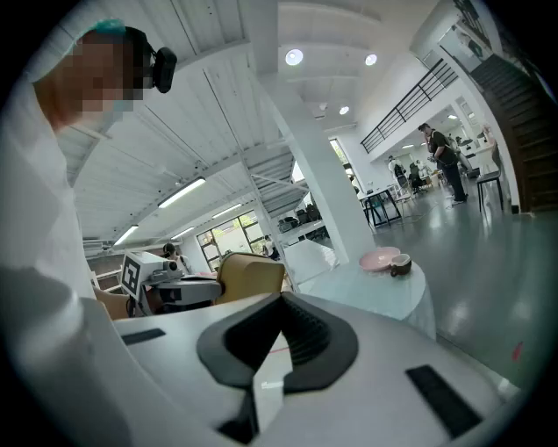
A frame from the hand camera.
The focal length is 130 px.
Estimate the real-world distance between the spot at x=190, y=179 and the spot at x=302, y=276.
9.4 feet
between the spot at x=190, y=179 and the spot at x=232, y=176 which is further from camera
the spot at x=232, y=176
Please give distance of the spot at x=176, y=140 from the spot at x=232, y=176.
5.4 feet
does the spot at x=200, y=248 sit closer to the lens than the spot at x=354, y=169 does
yep
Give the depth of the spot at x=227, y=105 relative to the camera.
4.5 feet
